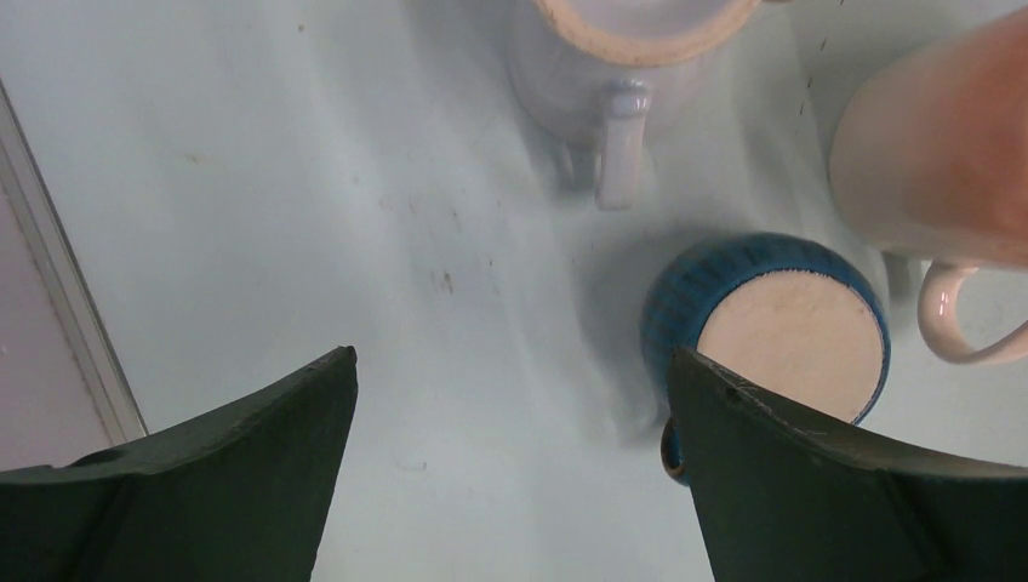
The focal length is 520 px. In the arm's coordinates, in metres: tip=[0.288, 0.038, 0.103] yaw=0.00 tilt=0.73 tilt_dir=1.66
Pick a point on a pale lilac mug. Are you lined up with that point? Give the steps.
Pale lilac mug: at (606, 85)
Going straight down, the gripper lands at: (530, 304)
Offset right in the image: about 0.027 m
Offset up in the image: about 0.080 m
Image right, in the arm's axes = (cos(yaw), sin(yaw)) = (cos(0.00), sin(0.00)) = (1.000, 0.000)
Image up, in the arm's axes = (-sin(yaw), cos(yaw)) = (0.000, 1.000)
Move = offset right * image right + offset up * image up = 0.027 * (1.000, 0.000) + 0.080 * (0.000, 1.000) = (0.027, 0.080) m
New position = tip + move = (0.288, 0.038) + (0.027, 0.080) = (0.315, 0.118) m
Distance to move = sqrt(0.027^2 + 0.080^2) = 0.084 m
Lined up (within 0.02 m)? 0.084 >= 0.02, so no
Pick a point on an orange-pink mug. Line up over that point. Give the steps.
Orange-pink mug: at (946, 146)
Going straight down, the gripper lands at: (530, 304)
Offset right in the image: about 0.132 m
Offset up in the image: about 0.062 m
Image right, in the arm's axes = (cos(yaw), sin(yaw)) = (cos(0.00), sin(0.00)) = (1.000, 0.000)
Image up, in the arm's axes = (-sin(yaw), cos(yaw)) = (0.000, 1.000)
Move = offset right * image right + offset up * image up = 0.132 * (1.000, 0.000) + 0.062 * (0.000, 1.000) = (0.132, 0.062) m
New position = tip + move = (0.288, 0.038) + (0.132, 0.062) = (0.420, 0.100) m
Distance to move = sqrt(0.132^2 + 0.062^2) = 0.146 m
Lined up to begin with (within 0.02 m)? 0.146 >= 0.02, so no
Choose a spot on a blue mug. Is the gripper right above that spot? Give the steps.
Blue mug: at (727, 285)
Going straight down, the gripper lands at: (530, 304)
Offset right in the image: about 0.070 m
Offset up in the image: about 0.017 m
Image right, in the arm's axes = (cos(yaw), sin(yaw)) = (cos(0.00), sin(0.00)) = (1.000, 0.000)
Image up, in the arm's axes = (-sin(yaw), cos(yaw)) = (0.000, 1.000)
Move = offset right * image right + offset up * image up = 0.070 * (1.000, 0.000) + 0.017 * (0.000, 1.000) = (0.070, 0.017) m
New position = tip + move = (0.288, 0.038) + (0.070, 0.017) = (0.358, 0.055) m
Distance to move = sqrt(0.070^2 + 0.017^2) = 0.072 m
Lined up (within 0.02 m)? 0.072 >= 0.02, so no
